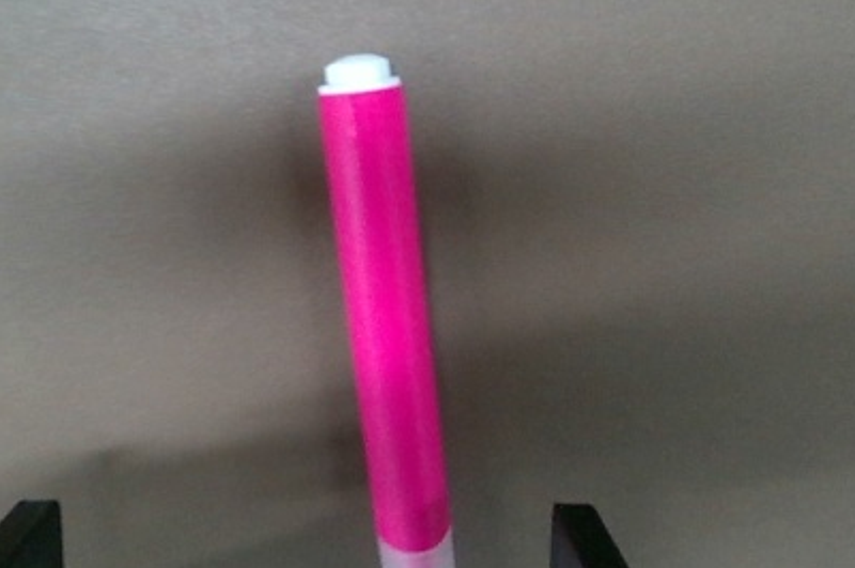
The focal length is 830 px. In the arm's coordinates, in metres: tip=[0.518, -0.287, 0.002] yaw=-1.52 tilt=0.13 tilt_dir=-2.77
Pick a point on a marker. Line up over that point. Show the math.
Marker: pixel (366, 137)
Going straight down, the gripper lands at: (310, 500)
Gap right in the image ≈ 0.013 m
Gap up in the image ≈ 0.077 m
Image right, in the arm's axes = (cos(yaw), sin(yaw)) = (cos(-1.52), sin(-1.52)) = (0.051, -0.999)
Image up, in the arm's axes = (-sin(yaw), cos(yaw)) = (0.999, 0.051)
Move = gap right × image right + gap up × image up = 0.013 × (0.051, -0.999) + 0.077 × (0.999, 0.051) = (0.078, -0.009) m
Target = tip + move = (0.518, -0.287) + (0.078, -0.009) = (0.596, -0.296) m
Distance to move = √(0.078² + (-0.009)²) = 0.079 m
Lined up already (within 0.02 m)? 0.079 ≥ 0.02, so no
